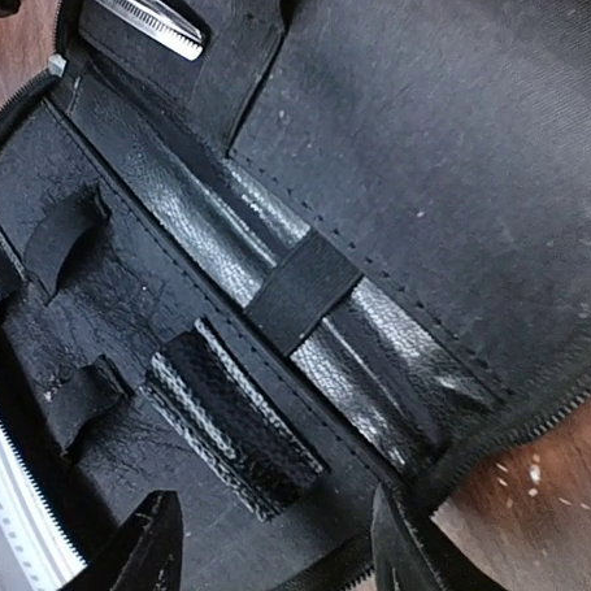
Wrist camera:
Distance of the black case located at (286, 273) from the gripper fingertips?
5.9 cm
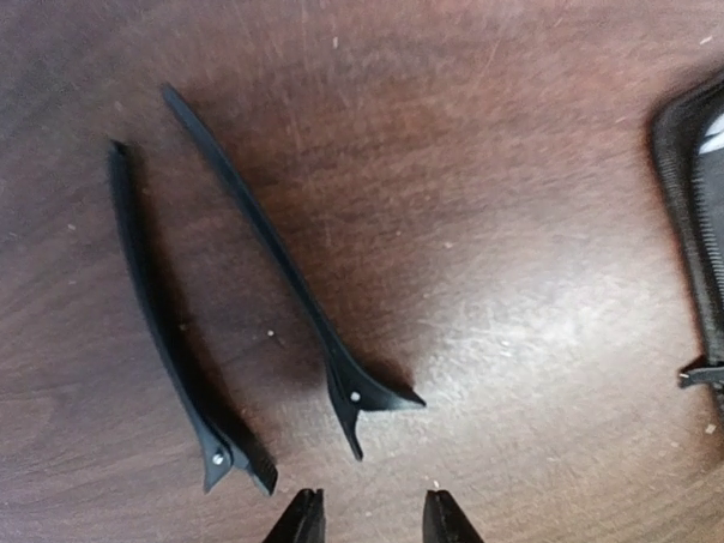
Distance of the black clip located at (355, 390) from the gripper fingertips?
3.4 cm
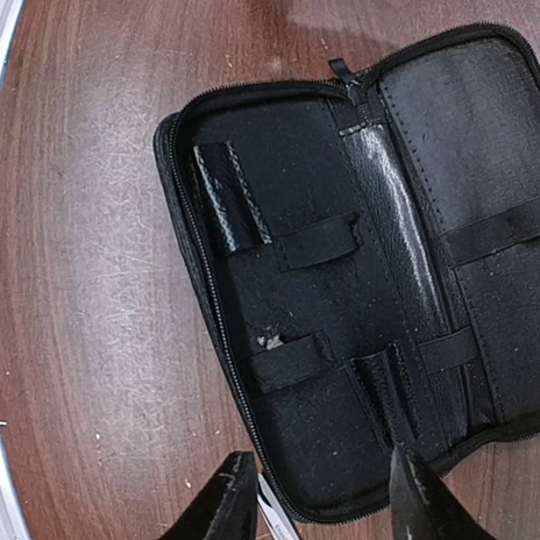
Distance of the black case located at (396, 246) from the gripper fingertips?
12.2 cm
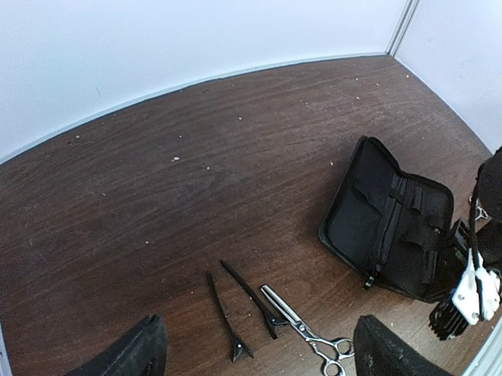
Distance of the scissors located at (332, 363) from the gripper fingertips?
24.7 cm
